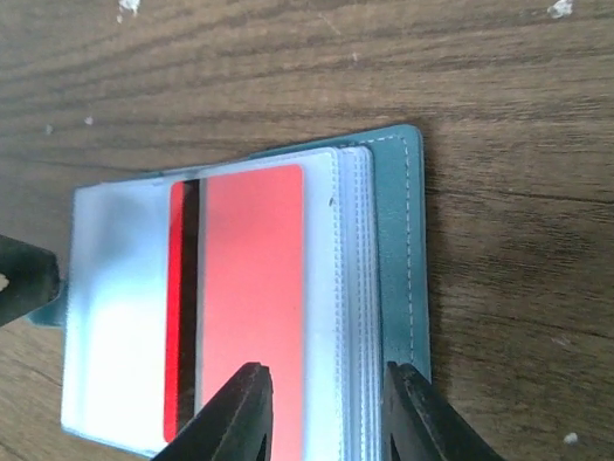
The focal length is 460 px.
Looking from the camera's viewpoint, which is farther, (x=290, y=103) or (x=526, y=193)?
(x=290, y=103)

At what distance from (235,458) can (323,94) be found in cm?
11.1

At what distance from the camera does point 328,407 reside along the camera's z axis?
4.68 inches

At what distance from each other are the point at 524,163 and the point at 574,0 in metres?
0.042

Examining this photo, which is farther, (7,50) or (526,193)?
(7,50)

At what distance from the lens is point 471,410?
114 millimetres

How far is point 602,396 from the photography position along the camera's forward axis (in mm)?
100

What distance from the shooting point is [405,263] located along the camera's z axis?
4.68 inches

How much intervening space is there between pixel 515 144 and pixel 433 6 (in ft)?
0.158

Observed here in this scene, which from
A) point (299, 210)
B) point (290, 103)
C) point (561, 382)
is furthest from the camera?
point (290, 103)

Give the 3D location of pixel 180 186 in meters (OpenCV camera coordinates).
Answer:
(-0.042, -0.015, 0.155)

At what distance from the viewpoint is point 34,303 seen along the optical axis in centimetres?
14.6

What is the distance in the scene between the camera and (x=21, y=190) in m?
0.237

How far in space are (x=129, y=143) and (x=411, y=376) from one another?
0.522 ft

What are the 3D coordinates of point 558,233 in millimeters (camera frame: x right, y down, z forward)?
(60, 1, 107)

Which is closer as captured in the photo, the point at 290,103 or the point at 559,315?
the point at 559,315

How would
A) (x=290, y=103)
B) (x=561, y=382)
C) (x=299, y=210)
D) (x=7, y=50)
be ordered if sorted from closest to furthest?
(x=561, y=382), (x=299, y=210), (x=290, y=103), (x=7, y=50)

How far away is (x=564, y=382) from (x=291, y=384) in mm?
67

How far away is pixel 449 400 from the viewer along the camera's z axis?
0.383ft

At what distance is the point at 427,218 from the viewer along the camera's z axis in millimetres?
124

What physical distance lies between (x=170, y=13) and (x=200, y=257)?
111 millimetres

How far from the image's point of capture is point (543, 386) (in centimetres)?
10.6

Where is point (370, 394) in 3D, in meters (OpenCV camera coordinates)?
(0.016, 0.043, 0.118)
